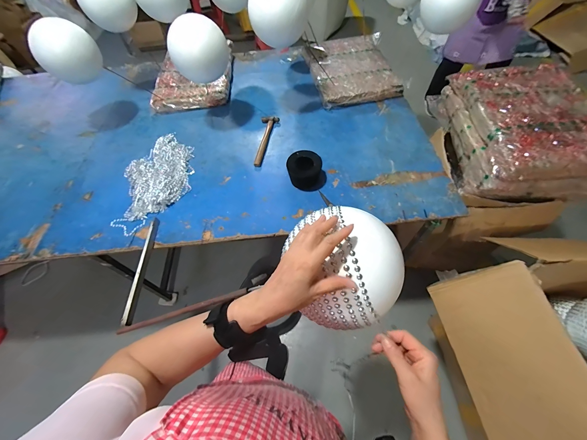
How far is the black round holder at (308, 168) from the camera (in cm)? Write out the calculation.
Opposite edges: (305, 150), (305, 191)
Physical size ≈ 14.3 cm
Size in the image = 191 − 150 = 41 px
Focal length ≈ 250 px
Distance from the camera = focal length × physical size / size in the image = 250 × 14.3 / 41 = 87.2 cm
